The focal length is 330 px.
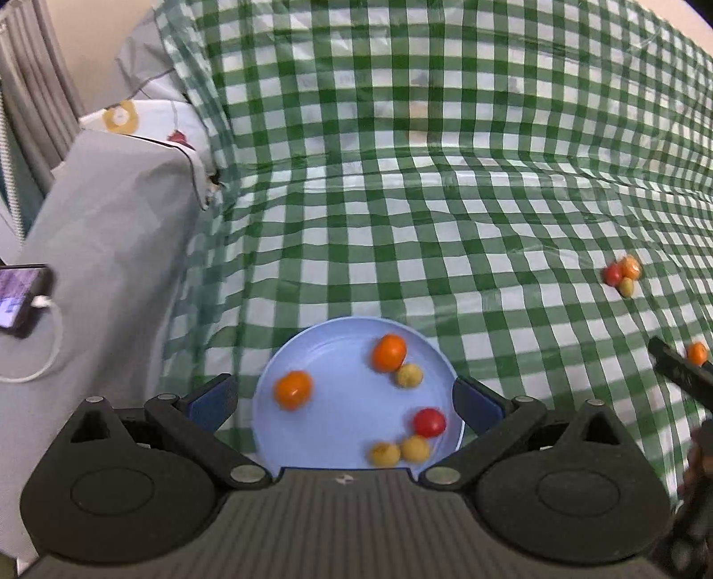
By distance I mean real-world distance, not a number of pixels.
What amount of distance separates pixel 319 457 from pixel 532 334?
271mm

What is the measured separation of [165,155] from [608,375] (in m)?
0.633

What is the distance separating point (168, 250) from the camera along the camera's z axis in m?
0.377

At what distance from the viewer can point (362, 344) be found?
0.344 metres

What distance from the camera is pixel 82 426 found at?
0.216 ft

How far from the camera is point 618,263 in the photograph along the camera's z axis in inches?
14.84

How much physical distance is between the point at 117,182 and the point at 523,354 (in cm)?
51.7

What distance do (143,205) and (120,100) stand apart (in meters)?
0.284

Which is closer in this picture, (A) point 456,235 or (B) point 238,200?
(A) point 456,235

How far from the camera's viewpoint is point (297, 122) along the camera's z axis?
0.496 meters

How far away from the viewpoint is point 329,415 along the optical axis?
0.306 meters

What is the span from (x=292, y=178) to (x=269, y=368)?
336mm

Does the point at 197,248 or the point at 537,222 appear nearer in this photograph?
the point at 197,248

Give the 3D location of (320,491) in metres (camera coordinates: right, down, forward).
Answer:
(-0.005, 0.037, 0.055)

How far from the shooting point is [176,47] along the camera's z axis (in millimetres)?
359

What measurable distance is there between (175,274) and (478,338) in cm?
38.1

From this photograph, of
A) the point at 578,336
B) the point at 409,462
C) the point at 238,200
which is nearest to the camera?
the point at 409,462

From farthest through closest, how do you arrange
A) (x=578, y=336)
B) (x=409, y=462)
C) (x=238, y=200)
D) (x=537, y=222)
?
1. (x=238, y=200)
2. (x=537, y=222)
3. (x=578, y=336)
4. (x=409, y=462)

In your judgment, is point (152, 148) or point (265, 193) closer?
point (152, 148)

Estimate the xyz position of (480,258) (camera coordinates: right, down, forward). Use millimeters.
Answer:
(173, -50, 407)

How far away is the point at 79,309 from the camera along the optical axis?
0.236 metres

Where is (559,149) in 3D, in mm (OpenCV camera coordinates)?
(421, -294, 513)

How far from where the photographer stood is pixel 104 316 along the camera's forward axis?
25.9 centimetres
